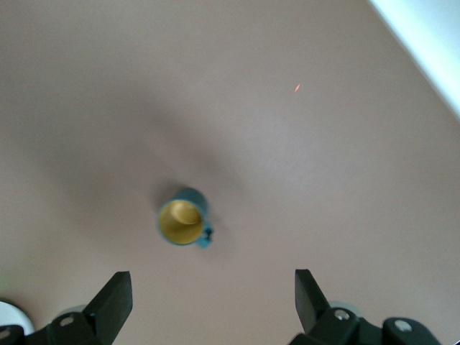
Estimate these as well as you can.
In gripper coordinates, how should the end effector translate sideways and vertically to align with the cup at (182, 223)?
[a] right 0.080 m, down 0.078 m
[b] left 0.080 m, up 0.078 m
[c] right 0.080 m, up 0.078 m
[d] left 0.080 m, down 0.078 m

d

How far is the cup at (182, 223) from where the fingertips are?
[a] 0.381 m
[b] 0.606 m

a

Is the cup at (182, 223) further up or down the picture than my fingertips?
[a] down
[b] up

b

